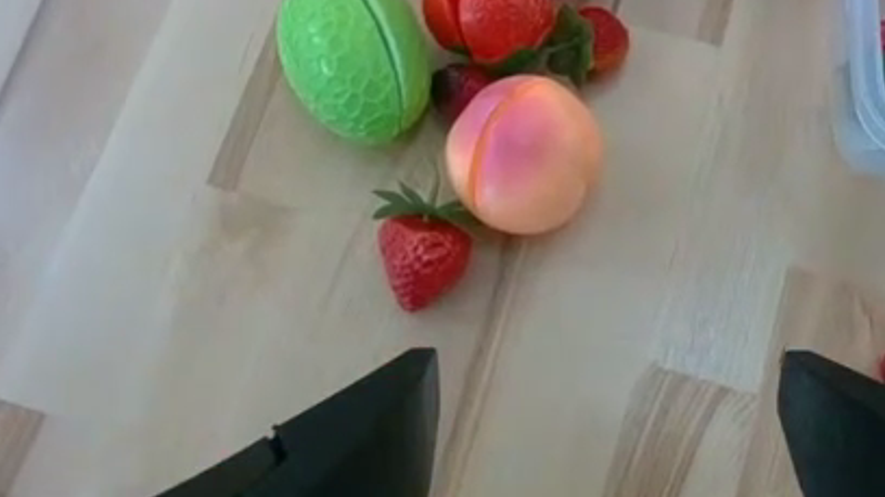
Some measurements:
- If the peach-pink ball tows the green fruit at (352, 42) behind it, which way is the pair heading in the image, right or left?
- Right
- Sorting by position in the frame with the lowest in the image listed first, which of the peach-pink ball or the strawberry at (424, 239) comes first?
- The strawberry
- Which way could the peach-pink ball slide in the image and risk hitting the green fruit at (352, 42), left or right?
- Left
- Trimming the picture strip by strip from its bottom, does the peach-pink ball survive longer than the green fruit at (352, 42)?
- No
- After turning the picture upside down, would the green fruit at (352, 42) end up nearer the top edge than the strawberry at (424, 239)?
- No
